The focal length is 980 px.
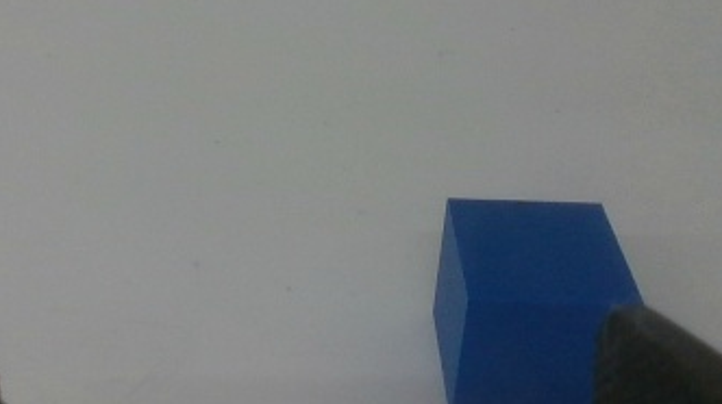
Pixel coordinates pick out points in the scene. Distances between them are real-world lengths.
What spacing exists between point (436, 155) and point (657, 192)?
94mm

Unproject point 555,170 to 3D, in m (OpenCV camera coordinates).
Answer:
(0.085, -0.014, 0.442)

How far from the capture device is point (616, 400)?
0.116m

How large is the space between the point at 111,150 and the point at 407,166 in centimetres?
13.3

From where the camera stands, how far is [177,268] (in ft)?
1.224

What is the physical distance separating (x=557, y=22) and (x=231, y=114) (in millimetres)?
209

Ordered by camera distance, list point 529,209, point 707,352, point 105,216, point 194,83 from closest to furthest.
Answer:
point 707,352 → point 529,209 → point 105,216 → point 194,83

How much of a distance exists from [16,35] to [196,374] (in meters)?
0.285

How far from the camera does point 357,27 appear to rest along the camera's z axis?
0.555 meters

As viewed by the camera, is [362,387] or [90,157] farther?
[90,157]

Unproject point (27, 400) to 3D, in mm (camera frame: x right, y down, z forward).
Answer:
(-108, 64, 316)

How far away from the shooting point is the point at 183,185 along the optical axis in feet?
1.367

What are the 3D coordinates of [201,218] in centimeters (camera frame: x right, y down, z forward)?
(-6.5, 0.7, 39.9)

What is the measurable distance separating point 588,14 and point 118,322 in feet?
1.158

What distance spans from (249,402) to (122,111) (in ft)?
0.642

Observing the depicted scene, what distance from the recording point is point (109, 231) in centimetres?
38.9

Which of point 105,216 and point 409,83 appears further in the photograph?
point 409,83

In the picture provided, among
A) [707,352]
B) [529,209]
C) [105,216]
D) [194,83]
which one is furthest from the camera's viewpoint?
[194,83]

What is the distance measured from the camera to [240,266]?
0.376 metres

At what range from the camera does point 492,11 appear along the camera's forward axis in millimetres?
578

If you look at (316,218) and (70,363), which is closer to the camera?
(70,363)

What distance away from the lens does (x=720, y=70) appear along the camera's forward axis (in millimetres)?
527

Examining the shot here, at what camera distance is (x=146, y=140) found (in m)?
0.445
